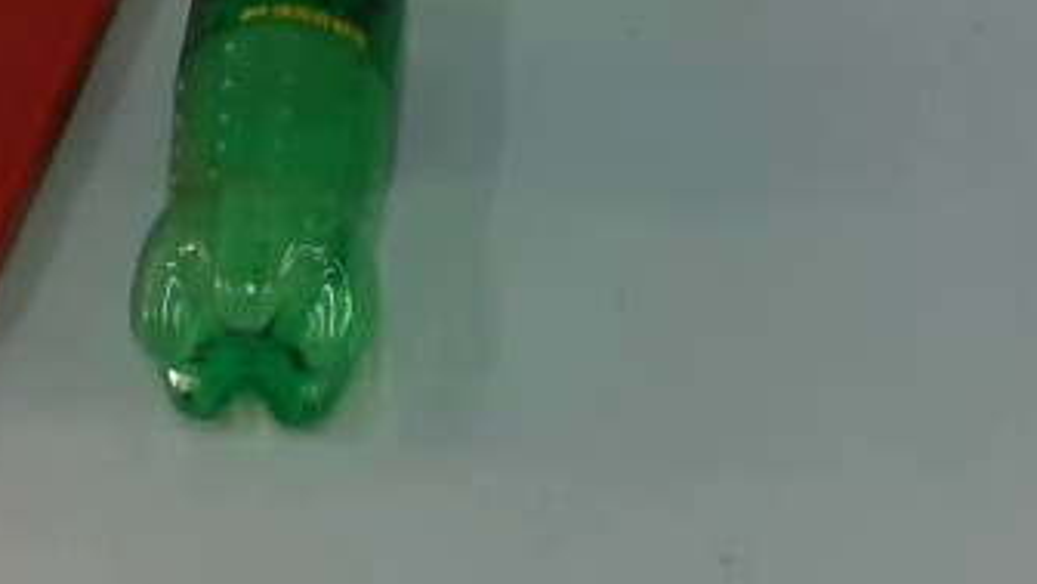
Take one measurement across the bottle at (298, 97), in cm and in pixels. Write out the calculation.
Actual size: about 5.9 cm
Opposite edges: (178, 87), (394, 106)
Size in the image = sqrt((394 - 178)^2 + (106 - 87)^2) = 217 px
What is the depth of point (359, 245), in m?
0.487
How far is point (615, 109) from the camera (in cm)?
56.6
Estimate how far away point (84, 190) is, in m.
0.546
